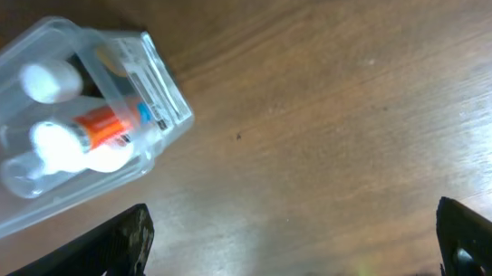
Q: Estimate how much forward motion is left before the fingertips draw level with the white cap at (51, 80). Give it in millimetres.
A: 124 millimeters
Q: Gripper-to-white cap at (51, 80) alignment offset, please. Give it in millimetres.
A: 165 millimeters to the left, 6 millimeters up
